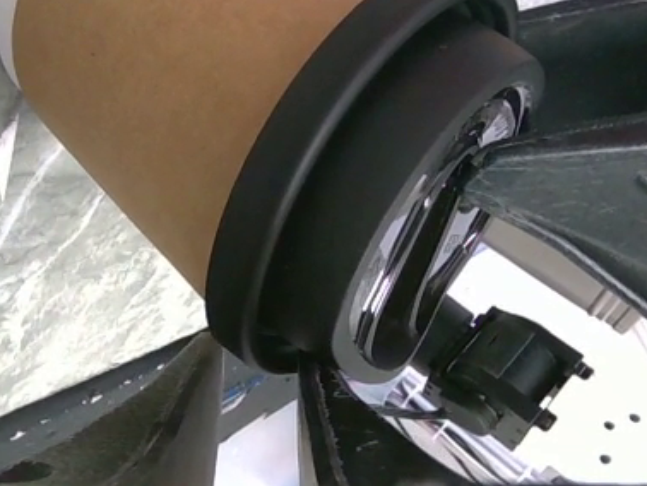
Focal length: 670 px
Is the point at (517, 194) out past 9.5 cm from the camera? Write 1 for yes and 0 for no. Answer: 1
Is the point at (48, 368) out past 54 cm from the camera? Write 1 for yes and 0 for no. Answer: 0
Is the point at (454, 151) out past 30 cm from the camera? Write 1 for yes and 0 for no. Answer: 0
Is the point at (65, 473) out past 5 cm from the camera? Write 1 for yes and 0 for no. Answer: 1
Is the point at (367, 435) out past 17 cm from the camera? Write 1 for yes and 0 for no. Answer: 0
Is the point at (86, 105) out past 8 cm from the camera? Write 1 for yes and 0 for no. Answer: 1
